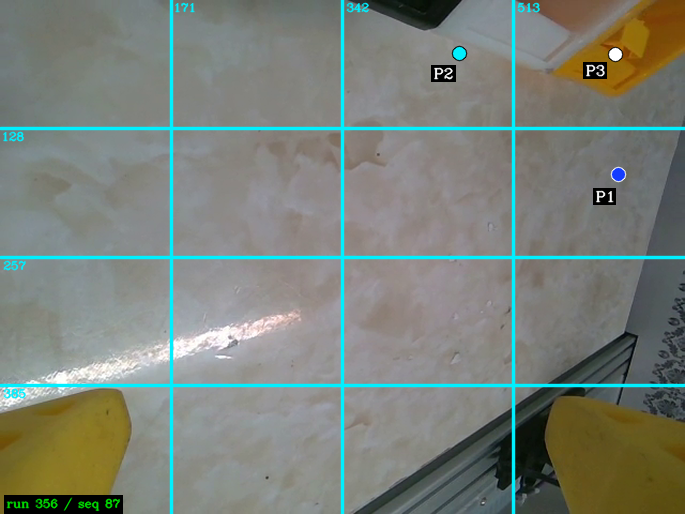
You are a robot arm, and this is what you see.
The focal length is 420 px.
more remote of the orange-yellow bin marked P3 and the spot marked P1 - The spot marked P1.
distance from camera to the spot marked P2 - 267mm.
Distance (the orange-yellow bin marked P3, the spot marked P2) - 127mm.
